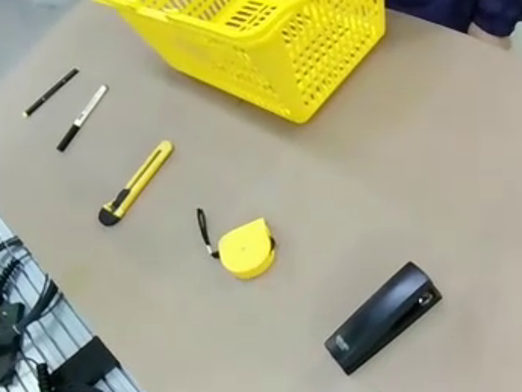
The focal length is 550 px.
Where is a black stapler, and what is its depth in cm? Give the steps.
Position in the image: (410, 294)
Opposite edges: (335, 357), (428, 277)
Size in pixels = sqrt((428 - 335)^2 + (357 - 277)^2) = 123 px
Real size: about 11.1 cm
Distance = focal length * real size / size in pixels = 550 * 11.1 / 123 = 49.6 cm
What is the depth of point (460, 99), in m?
0.591
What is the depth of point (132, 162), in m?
0.777
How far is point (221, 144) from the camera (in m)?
0.717
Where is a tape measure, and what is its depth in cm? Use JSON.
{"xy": [245, 250], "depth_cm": 59.5}
